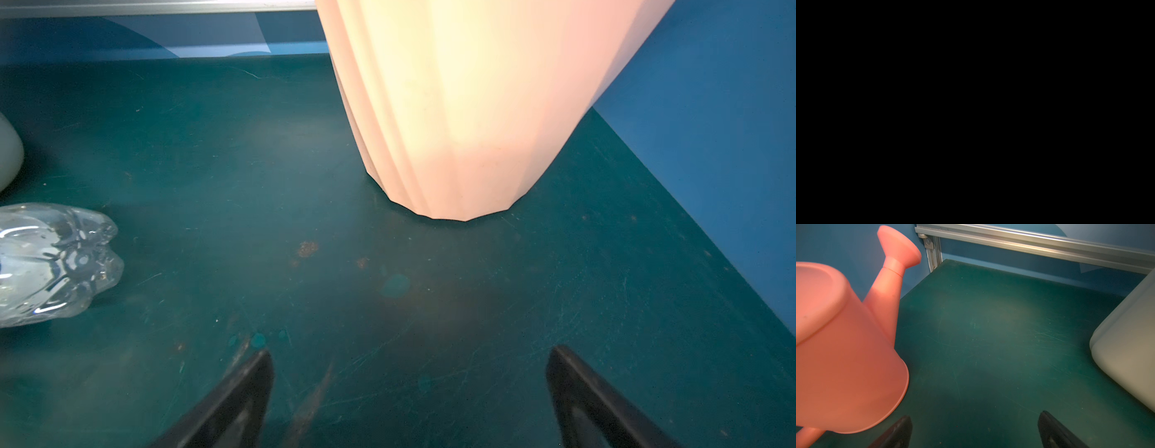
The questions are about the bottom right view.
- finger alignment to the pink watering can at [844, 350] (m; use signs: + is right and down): [-0.079, -0.051]
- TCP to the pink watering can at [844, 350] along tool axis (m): 0.009
